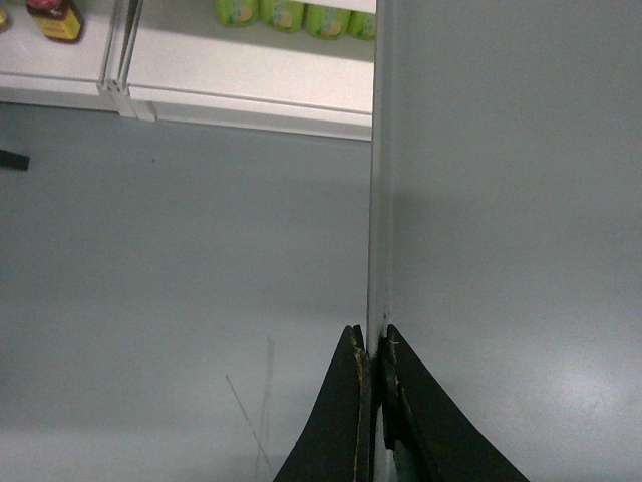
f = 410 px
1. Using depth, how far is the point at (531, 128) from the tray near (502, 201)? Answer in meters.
0.028 meters.
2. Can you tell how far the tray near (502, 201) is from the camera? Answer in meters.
0.120 meters.
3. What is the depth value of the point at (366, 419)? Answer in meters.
0.075 meters.
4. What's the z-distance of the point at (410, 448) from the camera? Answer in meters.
0.074 meters.
